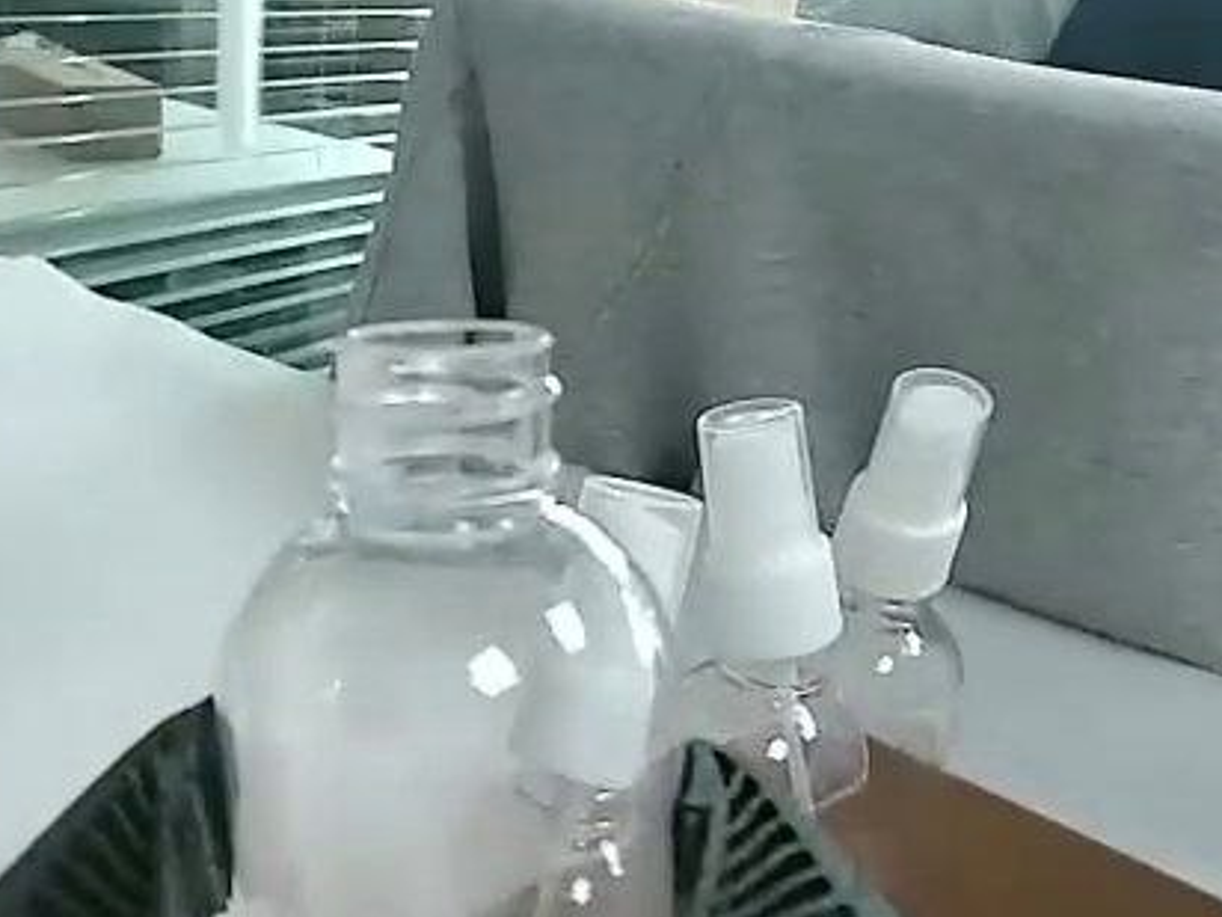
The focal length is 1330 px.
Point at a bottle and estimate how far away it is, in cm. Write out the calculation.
Location: (906, 514)
Edge pixels: (885, 740), (926, 368)
Size in the image = √((926 - 885)² + (740 - 368)²) = 374 px
True size ≈ 8.1 cm
Distance = focal length × true size / size in the image = 1330 × 8.1 / 374 = 28.8 cm
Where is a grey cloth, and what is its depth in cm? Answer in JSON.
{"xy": [742, 206], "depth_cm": 46.7}
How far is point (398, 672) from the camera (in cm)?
12.1
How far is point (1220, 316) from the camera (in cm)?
39.4
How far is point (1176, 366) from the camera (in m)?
0.408
